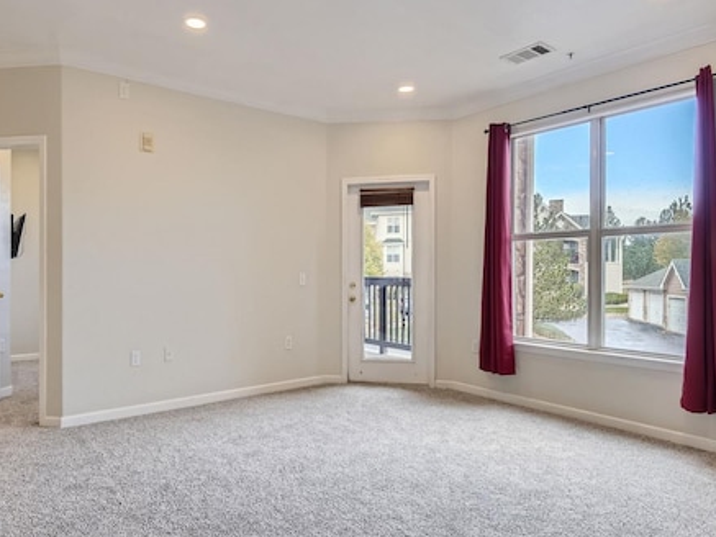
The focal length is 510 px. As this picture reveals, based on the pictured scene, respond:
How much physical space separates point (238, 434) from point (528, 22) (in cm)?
327

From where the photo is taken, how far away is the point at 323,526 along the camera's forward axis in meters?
2.19

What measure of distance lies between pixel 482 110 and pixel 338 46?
69.7 inches

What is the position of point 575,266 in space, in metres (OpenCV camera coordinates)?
(1.70, -0.01, 4.28)

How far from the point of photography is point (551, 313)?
444cm

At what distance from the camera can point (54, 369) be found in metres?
3.42

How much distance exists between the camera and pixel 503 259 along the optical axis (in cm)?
453

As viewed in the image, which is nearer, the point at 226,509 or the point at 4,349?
the point at 226,509

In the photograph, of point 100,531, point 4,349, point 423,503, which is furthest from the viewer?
point 4,349

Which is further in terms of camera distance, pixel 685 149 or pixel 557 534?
pixel 685 149

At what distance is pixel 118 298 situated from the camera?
12.2 feet

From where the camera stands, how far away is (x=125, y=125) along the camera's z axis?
12.4ft

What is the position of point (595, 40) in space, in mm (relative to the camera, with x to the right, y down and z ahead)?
(1565, -1524, 3682)

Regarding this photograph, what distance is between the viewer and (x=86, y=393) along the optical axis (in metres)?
3.52

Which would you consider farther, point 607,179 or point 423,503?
point 607,179

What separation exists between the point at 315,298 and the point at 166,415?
71.2 inches

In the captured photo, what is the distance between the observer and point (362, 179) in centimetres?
508

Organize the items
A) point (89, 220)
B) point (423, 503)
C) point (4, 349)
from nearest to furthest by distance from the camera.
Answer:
point (423, 503), point (89, 220), point (4, 349)

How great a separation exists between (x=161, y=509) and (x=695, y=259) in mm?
3455

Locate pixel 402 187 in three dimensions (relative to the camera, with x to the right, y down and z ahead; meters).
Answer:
(0.41, -0.79, 5.12)

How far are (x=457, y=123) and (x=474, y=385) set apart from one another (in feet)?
8.08

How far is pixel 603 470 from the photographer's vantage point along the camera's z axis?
304 centimetres

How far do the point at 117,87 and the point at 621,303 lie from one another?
13.5 ft
